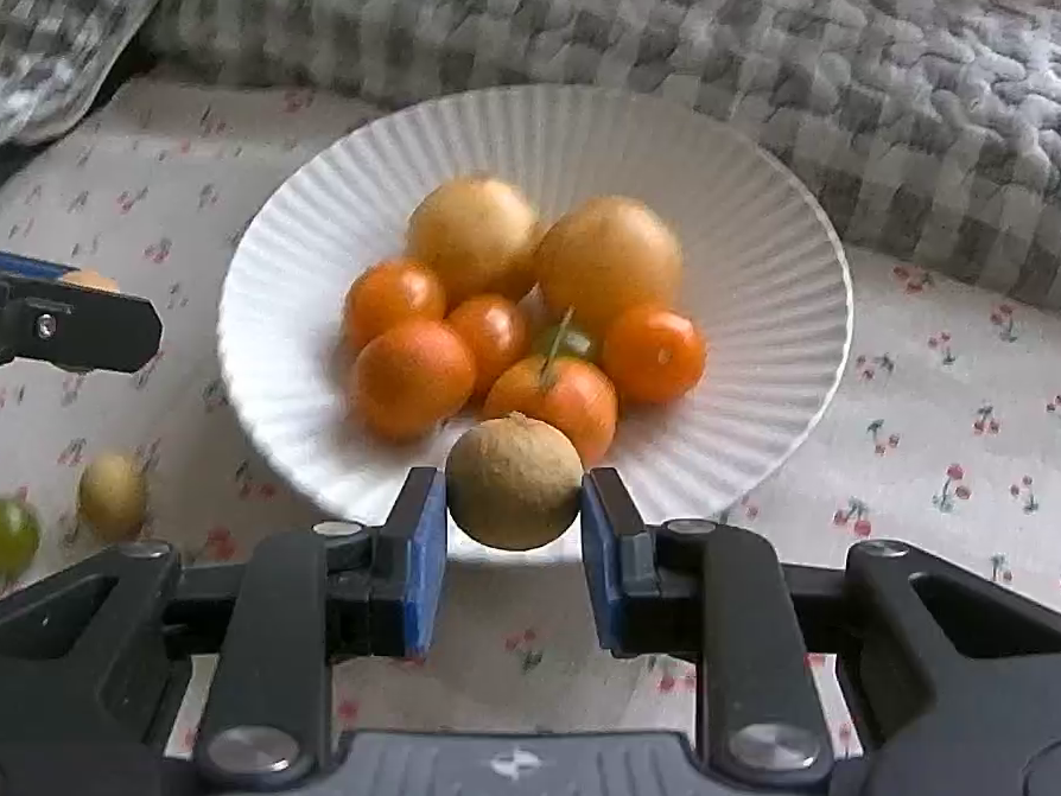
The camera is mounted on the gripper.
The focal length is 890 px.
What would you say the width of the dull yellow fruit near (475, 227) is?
Approx. 0.046 m
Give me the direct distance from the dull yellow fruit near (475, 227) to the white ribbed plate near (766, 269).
Approx. 0.103 m
